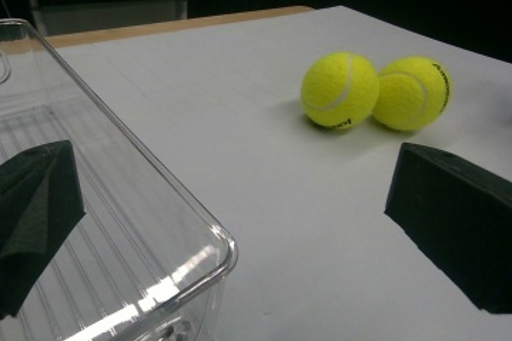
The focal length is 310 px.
To slide the tennis ball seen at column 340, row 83 toward the centre of the photo, which side of it should I push, left or right? Answer: Right
If the camera pans steadily, which direction, left or right, keeps the tennis ball in view the longest? Answer: Right
Which side of the photo is the tray seen at column 127, row 287 not on, right or left? Answer: Right
